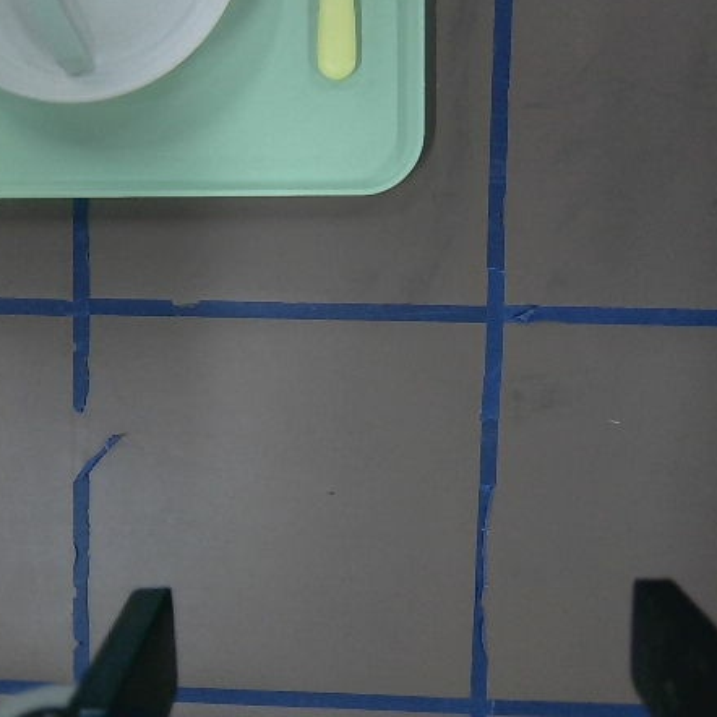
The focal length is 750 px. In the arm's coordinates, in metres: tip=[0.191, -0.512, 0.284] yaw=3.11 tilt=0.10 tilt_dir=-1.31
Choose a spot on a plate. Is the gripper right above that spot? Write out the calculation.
Plate: pixel (146, 21)
Where the gripper would land: (382, 424)
Gap right in the picture ~ -0.130 m
Gap up in the picture ~ 0.236 m
Picture right, in the arm's axes = (cos(yaw), sin(yaw)) = (cos(3.11), sin(3.11)) = (-1.000, 0.032)
Picture up, in the arm's axes = (-sin(yaw), cos(yaw)) = (-0.032, -1.000)
Move = gap right * picture right + gap up * picture up = -0.130 * (-1.000, 0.032) + 0.236 * (-0.032, -1.000) = (0.122, -0.240) m
Target = tip + move = (0.191, -0.512) + (0.122, -0.240) = (0.313, -0.752) m
Length of the move = sqrt(0.122**2 + (-0.240)**2) = 0.269 m
Lined up (within 0.02 m)? 0.269 >= 0.02, so no
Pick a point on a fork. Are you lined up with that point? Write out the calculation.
Fork: pixel (336, 12)
Where the gripper would land: (382, 424)
Gap right in the picture ~ -0.020 m
Gap up in the picture ~ 0.235 m
Picture right, in the arm's axes = (cos(yaw), sin(yaw)) = (cos(3.11), sin(3.11)) = (-1.000, 0.032)
Picture up, in the arm's axes = (-sin(yaw), cos(yaw)) = (-0.032, -1.000)
Move = gap right * picture right + gap up * picture up = -0.020 * (-1.000, 0.032) + 0.235 * (-0.032, -1.000) = (0.012, -0.236) m
Target = tip + move = (0.191, -0.512) + (0.012, -0.236) = (0.203, -0.748) m
Length of the move = sqrt(0.012**2 + (-0.236)**2) = 0.236 m
Lined up (within 0.02 m)? 0.236 >= 0.02, so no
